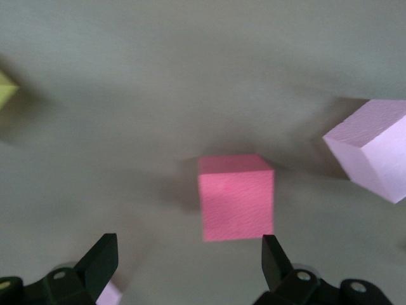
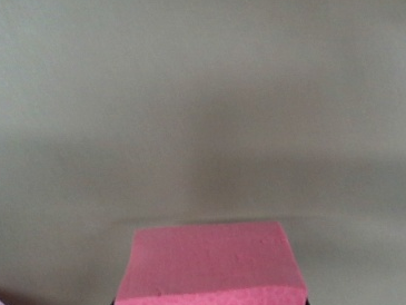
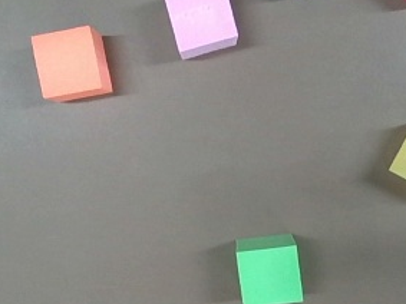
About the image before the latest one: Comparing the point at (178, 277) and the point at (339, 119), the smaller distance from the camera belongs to the point at (178, 277).
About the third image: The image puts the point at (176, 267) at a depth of 24.4 inches.
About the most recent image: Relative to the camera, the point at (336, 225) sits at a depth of 24.2 inches.
